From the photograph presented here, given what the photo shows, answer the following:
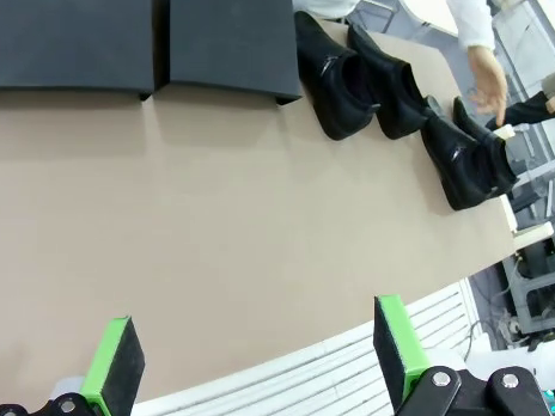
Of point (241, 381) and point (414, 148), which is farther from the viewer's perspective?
point (414, 148)

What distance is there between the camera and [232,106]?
2.142 feet

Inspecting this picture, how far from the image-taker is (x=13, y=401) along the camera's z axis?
1.208 feet

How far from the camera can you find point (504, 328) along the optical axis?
2.42 meters

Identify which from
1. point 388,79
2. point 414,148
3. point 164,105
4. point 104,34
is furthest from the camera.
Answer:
point 414,148

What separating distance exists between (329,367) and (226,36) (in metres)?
0.59

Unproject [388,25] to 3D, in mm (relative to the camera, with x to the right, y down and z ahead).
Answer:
(734, -1176, 2602)

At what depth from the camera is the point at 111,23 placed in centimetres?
48.2

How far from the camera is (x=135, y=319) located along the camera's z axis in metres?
0.48

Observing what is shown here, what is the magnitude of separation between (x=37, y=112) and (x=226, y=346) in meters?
0.38

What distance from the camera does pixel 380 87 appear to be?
0.82 m

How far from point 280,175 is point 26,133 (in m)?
0.37

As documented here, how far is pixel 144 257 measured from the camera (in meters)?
0.51

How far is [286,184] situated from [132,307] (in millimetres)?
301

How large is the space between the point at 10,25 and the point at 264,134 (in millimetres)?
405

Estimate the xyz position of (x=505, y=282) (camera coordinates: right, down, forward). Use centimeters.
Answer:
(151.4, 50.0, 259.1)

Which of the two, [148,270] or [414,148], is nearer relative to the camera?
[148,270]

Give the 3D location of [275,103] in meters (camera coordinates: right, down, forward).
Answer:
(-0.002, -0.173, 0.707)

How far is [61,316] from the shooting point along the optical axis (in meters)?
0.43

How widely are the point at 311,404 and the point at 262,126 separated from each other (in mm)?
489

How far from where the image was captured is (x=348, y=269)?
67.9cm

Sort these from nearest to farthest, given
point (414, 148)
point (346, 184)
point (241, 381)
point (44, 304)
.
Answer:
point (44, 304) < point (241, 381) < point (346, 184) < point (414, 148)

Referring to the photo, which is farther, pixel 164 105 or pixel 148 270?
pixel 164 105
